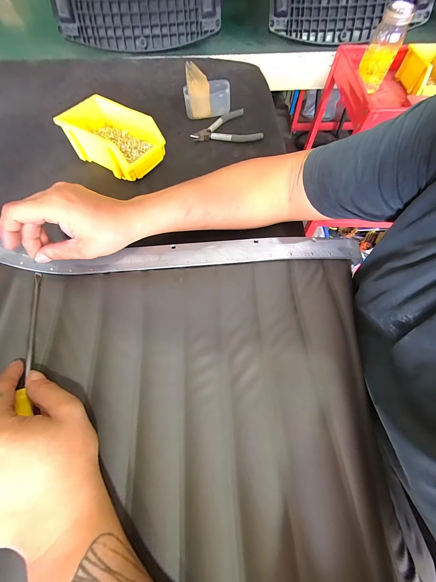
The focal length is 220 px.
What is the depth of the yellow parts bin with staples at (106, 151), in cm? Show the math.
Opposite edges: (61, 112), (161, 162)
True span across the view ≈ 20.4 cm
Apparent span = sqrt((161 - 61)^2 + (162 - 112)^2) = 112 px
Depth = focal length * true span / apparent span = 220 * 20.4 / 112 = 40.1 cm
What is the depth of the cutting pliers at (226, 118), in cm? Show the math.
Opposite edges: (190, 135), (263, 134)
True span across the view ≈ 15.8 cm
Apparent span = sqrt((263 - 190)^2 + (135 - 134)^2) = 73 px
Depth = focal length * true span / apparent span = 220 * 15.8 / 73 = 47.6 cm
